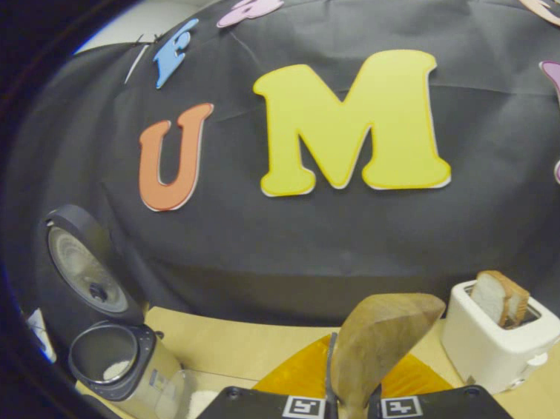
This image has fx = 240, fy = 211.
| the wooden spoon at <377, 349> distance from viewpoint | 0.07m |
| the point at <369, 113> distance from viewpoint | 0.38m |
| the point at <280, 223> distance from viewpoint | 0.49m |
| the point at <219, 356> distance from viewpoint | 0.45m |
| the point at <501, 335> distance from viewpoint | 0.17m |
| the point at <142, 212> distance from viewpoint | 0.69m |
